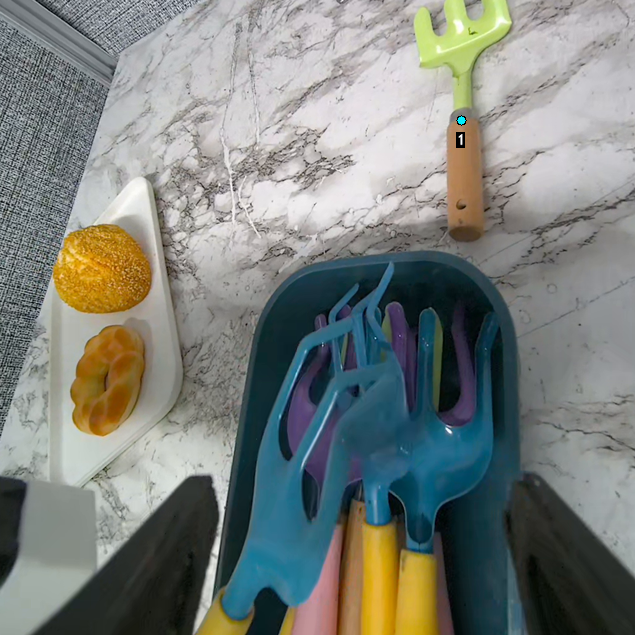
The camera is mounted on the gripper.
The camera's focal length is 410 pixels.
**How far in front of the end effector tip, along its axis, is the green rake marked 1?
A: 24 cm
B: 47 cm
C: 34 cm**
A

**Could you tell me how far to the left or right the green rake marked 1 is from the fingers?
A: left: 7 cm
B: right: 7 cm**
B

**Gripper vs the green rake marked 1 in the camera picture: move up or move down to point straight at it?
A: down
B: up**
B

